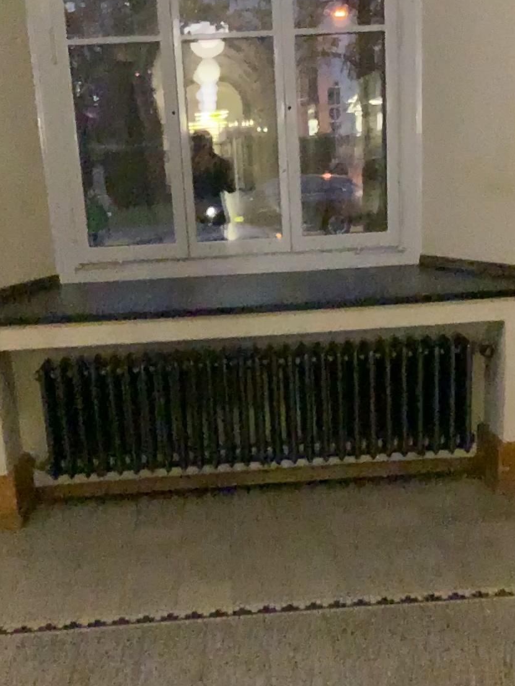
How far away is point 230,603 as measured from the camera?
336 centimetres

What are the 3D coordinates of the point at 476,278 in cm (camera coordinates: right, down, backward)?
(94, -28, -426)

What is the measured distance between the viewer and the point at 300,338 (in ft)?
14.0

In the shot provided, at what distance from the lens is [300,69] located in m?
4.92

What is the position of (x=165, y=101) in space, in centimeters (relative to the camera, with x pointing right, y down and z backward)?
(-45, -116, -491)

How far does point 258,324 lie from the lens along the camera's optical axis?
4.21 metres

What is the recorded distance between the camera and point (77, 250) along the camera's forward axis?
5000 mm

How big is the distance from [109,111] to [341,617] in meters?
2.84

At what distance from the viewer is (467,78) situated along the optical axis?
465 cm

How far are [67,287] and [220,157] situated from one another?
3.27ft

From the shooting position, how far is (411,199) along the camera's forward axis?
5.01m

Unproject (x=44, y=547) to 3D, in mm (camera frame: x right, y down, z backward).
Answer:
(-865, 830, -3979)

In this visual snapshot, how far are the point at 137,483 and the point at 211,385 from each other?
0.57m

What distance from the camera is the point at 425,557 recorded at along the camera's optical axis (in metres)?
3.66

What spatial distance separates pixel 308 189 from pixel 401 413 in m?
1.33

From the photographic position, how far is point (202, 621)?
3245 mm
